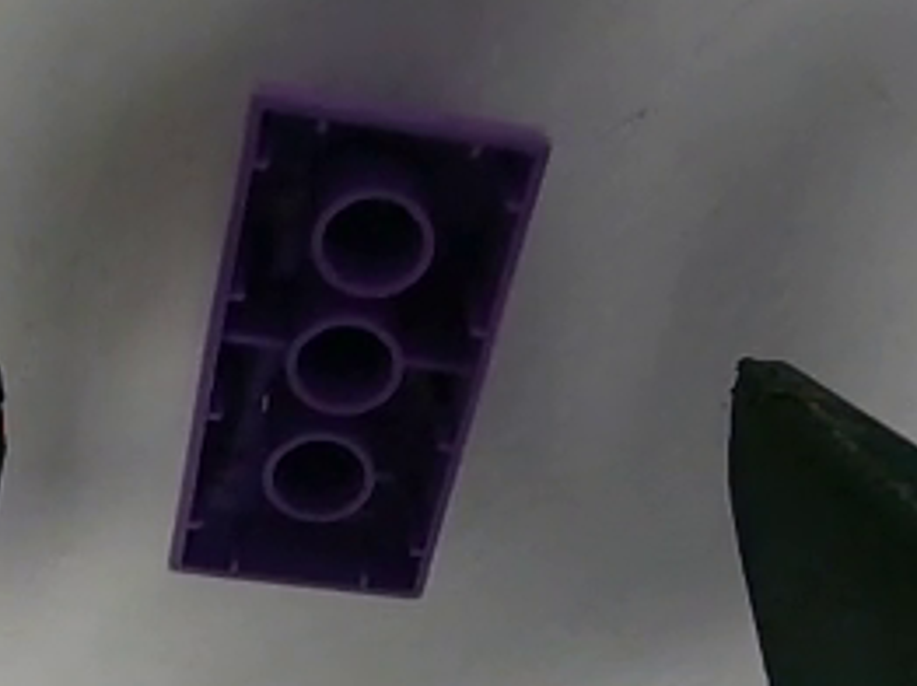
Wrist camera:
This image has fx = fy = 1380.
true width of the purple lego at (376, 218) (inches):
1.3
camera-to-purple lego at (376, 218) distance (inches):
5.9
